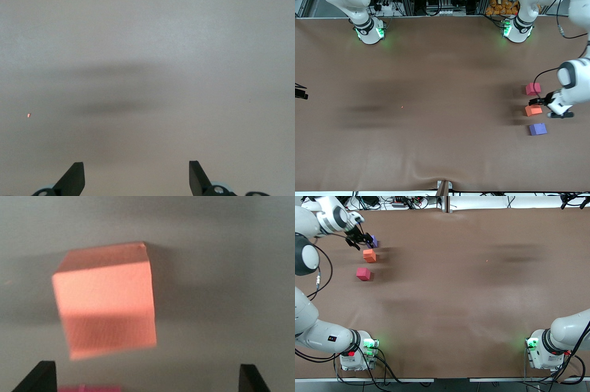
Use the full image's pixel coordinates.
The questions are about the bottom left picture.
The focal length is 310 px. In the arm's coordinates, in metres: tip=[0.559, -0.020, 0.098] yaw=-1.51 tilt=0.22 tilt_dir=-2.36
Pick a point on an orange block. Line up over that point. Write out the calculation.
Orange block: pixel (105, 301)
Where the gripper would land: (143, 344)
Gap right in the image ≈ -0.022 m
Gap up in the image ≈ 0.032 m
Image right, in the arm's axes = (cos(yaw), sin(yaw)) = (cos(-1.51), sin(-1.51)) = (0.061, -0.998)
Image up, in the arm's axes = (-sin(yaw), cos(yaw)) = (0.998, 0.061)
Move = gap right × image right + gap up × image up = -0.022 × (0.061, -0.998) + 0.032 × (0.998, 0.061) = (0.031, 0.024) m
Target = tip + move = (0.559, -0.020) + (0.031, 0.024) = (0.590, 0.004) m
Length of the move = √(0.031² + 0.024²) = 0.039 m
Lined up to begin with (within 0.02 m)? 0.039 ≥ 0.02, so no
